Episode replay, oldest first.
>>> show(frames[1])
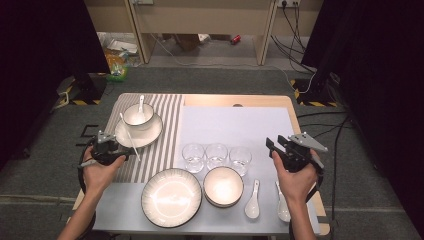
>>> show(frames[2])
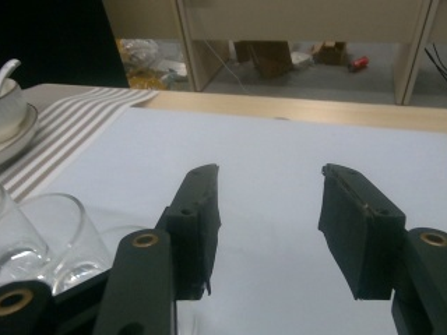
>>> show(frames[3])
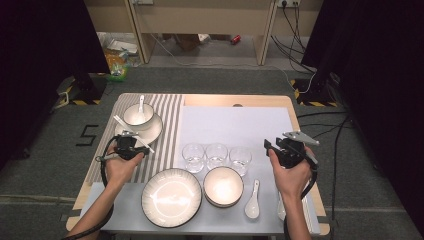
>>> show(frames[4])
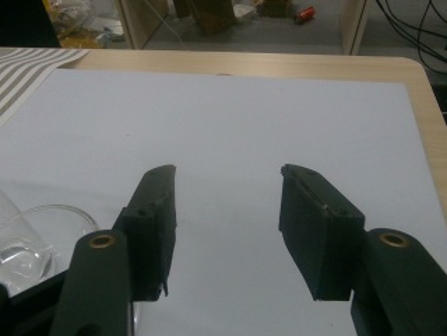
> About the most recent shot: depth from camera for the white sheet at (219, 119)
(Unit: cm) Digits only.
32.7
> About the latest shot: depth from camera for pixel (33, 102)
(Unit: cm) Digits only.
37.1
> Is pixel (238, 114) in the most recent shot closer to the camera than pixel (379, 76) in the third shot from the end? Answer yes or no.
yes
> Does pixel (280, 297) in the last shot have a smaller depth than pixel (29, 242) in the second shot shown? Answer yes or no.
yes
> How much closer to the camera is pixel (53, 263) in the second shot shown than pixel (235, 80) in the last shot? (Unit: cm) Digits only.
18.7
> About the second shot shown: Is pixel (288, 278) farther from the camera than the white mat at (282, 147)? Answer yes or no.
no
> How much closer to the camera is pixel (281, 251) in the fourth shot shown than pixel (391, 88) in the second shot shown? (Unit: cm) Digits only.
150.4
